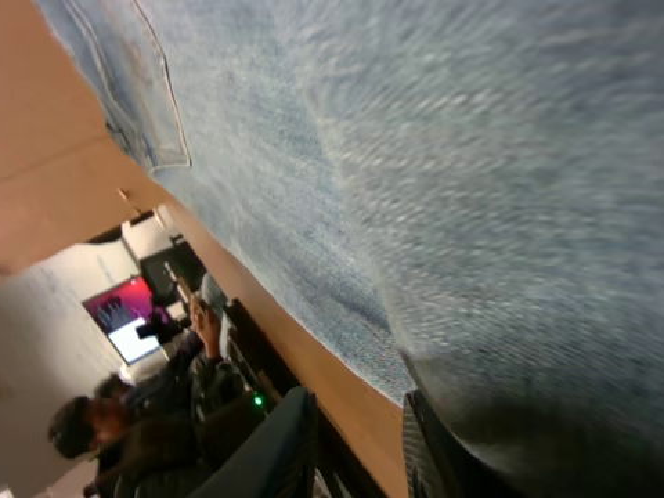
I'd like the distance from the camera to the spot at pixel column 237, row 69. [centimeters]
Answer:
That's 14.5 cm.
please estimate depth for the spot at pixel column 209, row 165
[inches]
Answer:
It's 8.9 in away.
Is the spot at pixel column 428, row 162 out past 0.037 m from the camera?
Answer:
Yes
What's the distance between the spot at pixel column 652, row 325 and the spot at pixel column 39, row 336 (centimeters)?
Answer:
My estimate is 558.5 cm.
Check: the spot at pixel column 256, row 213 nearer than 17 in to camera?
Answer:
Yes
